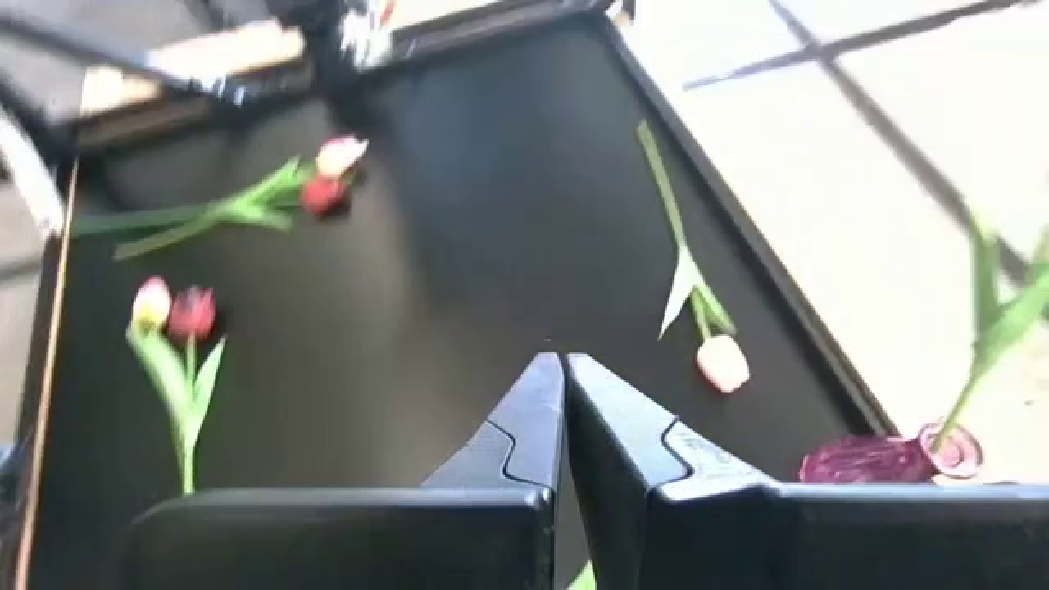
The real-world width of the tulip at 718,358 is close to 4.7 cm.
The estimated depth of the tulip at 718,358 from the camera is 46.7 cm.
